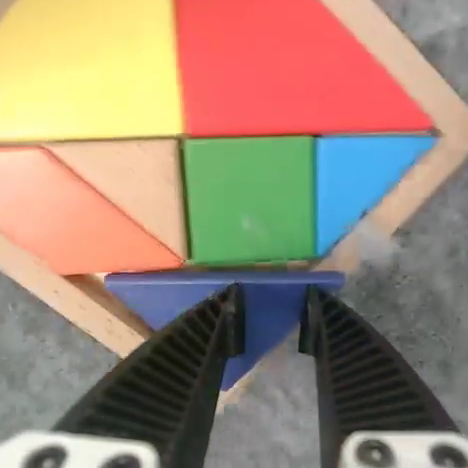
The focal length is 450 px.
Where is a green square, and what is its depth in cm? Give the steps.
Position in the image: (249, 186)
Edges: (187, 202), (314, 198)
Apparent size = √((314 - 187)² + (202 - 198)²) = 127 px
Real size ≈ 3.5 cm
Depth = focal length × real size / apparent size = 450 × 3.5 / 127 = 12.4 cm
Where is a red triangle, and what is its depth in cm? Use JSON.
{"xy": [269, 63], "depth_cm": 11.7}
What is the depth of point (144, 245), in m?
0.126
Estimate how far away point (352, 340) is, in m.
0.105
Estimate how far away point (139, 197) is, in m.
0.123
